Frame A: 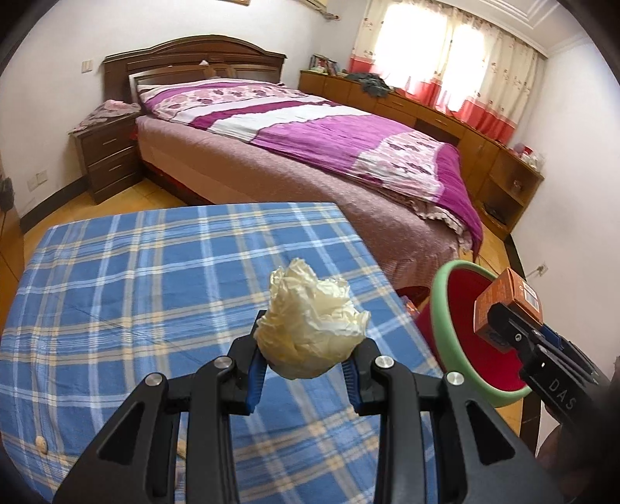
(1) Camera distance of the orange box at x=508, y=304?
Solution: Somewhere near 0.123 m.
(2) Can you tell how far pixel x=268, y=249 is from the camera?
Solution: Around 0.315 m.
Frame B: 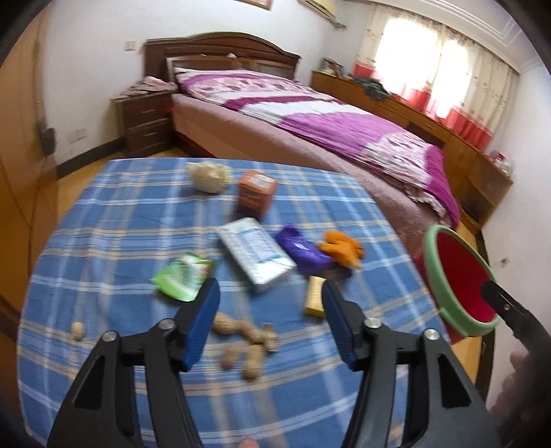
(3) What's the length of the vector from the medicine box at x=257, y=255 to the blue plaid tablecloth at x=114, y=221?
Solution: 0.214 m
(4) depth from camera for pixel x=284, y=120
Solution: I'd say 0.945 m.
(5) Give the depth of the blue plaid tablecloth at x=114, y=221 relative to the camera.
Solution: Estimated at 0.240 m.
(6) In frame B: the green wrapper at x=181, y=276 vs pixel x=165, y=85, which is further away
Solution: Pixel x=165, y=85.
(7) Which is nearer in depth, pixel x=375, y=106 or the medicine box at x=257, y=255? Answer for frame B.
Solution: The nearer one is the medicine box at x=257, y=255.
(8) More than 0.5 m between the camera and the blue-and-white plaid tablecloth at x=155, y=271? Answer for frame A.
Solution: nope
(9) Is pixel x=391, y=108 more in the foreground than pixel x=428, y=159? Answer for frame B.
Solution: nope
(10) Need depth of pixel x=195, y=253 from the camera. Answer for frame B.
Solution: I'd estimate 0.236 m.
